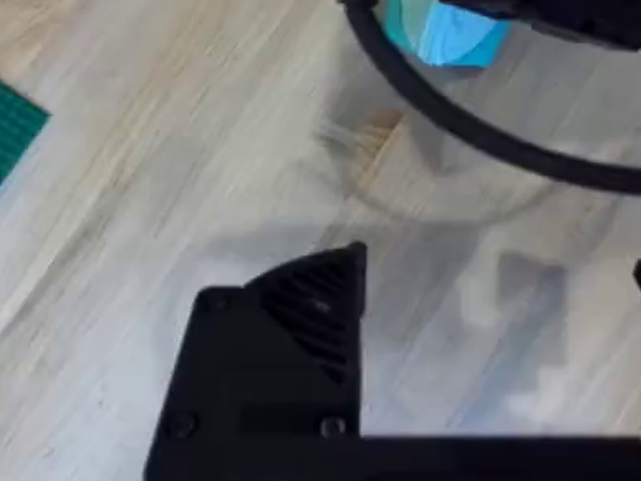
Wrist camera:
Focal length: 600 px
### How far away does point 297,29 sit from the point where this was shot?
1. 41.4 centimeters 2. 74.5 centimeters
1

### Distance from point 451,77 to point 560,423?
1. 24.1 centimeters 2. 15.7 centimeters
1

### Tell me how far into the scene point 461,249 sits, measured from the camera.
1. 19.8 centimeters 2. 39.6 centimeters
2

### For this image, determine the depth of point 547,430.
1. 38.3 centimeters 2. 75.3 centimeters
1

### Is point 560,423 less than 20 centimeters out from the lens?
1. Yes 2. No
2

